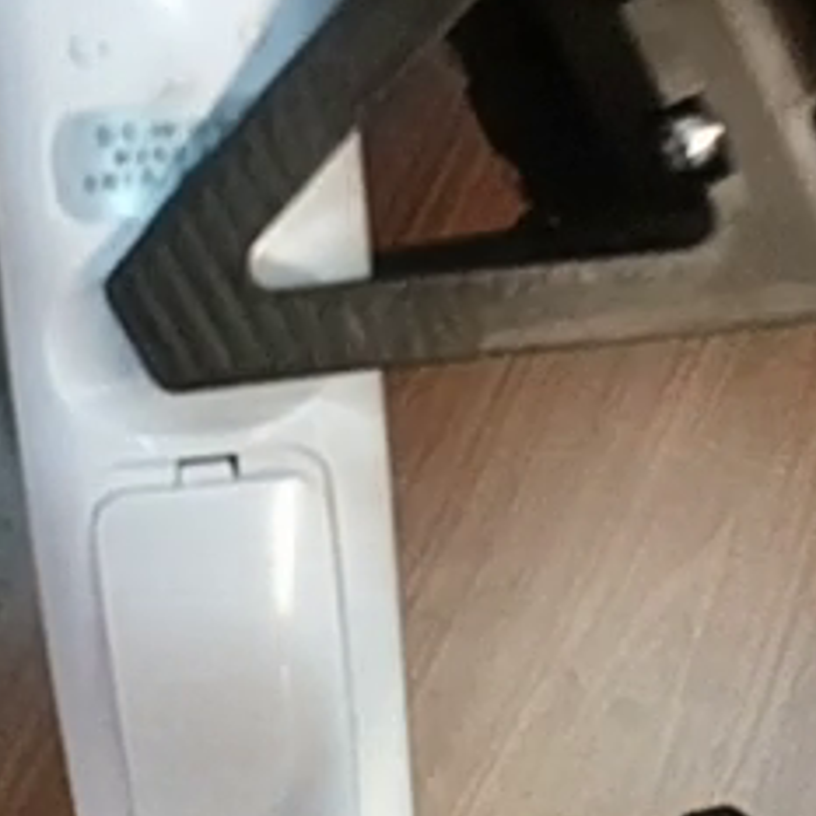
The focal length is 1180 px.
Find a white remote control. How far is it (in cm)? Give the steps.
Location: (211, 530)
Edge pixels: (18, 437), (381, 402)
Size in pixels = √((381 - 18)² + (437 - 402)²) = 365 px
Real size ≈ 4.2 cm
Distance = focal length × real size / size in pixels = 1180 × 4.2 / 365 = 13.6 cm
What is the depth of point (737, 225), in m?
0.117
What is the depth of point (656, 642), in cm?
24.9
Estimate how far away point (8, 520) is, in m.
0.239
